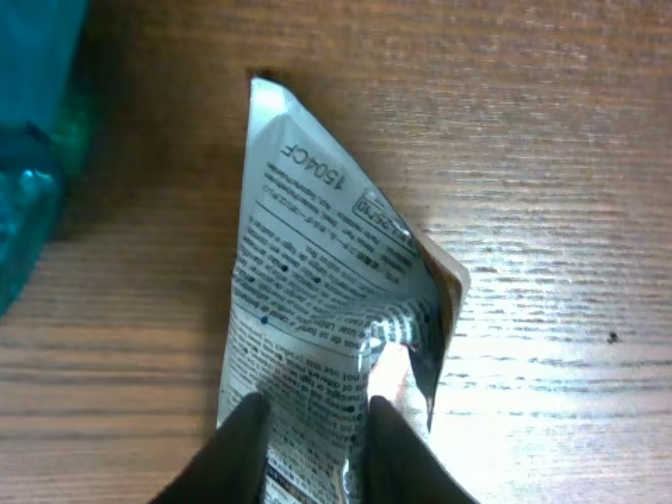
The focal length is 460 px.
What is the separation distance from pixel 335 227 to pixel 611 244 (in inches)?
2.96

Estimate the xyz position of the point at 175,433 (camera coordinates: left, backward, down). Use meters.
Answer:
(0.045, -0.124, 0.051)

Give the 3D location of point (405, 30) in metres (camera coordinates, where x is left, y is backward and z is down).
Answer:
(-0.014, -0.090, -0.044)

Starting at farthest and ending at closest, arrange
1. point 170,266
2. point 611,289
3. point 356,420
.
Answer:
1. point 611,289
2. point 170,266
3. point 356,420

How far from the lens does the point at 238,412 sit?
0.266 feet

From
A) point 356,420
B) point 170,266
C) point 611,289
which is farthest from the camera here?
point 611,289

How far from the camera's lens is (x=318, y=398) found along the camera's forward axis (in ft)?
0.28

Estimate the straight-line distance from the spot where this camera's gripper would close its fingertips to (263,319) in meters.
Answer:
0.02

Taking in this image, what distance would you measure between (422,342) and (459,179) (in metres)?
0.04

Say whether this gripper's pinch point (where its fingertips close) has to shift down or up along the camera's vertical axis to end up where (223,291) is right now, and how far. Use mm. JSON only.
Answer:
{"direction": "up", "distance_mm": 25}

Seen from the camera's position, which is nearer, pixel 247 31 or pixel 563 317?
pixel 247 31

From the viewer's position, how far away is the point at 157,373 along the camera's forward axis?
4.54 inches

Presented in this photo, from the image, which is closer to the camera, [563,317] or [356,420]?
[356,420]

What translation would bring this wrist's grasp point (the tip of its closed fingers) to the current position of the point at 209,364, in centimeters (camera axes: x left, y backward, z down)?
(2.8, -2.2, -0.5)

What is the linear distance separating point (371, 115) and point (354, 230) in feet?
0.08

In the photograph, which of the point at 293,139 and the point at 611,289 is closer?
the point at 293,139

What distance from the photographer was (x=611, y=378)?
13.9 cm

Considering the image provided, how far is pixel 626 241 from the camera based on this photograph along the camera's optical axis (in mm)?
119

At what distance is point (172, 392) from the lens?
11.9cm

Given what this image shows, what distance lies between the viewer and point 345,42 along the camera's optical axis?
9.0 centimetres

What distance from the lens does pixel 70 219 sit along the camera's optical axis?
96mm

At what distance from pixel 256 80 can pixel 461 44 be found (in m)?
0.04

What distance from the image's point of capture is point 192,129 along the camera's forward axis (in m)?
0.09

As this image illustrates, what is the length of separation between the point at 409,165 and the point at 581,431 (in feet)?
0.35

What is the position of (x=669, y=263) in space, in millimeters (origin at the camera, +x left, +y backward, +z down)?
(-88, -124, 3)

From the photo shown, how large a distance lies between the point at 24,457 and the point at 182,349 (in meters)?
0.06

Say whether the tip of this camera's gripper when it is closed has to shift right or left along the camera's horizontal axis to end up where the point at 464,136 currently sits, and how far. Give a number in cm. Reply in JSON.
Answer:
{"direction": "right", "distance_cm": 3.3}
